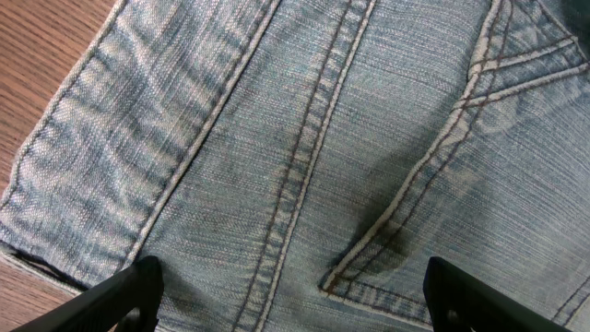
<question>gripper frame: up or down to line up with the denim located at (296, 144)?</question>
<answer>Up.</answer>
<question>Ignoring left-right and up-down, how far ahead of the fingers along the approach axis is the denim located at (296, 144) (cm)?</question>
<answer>Approximately 4.5 cm.</answer>
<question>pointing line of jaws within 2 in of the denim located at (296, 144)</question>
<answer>Yes</answer>
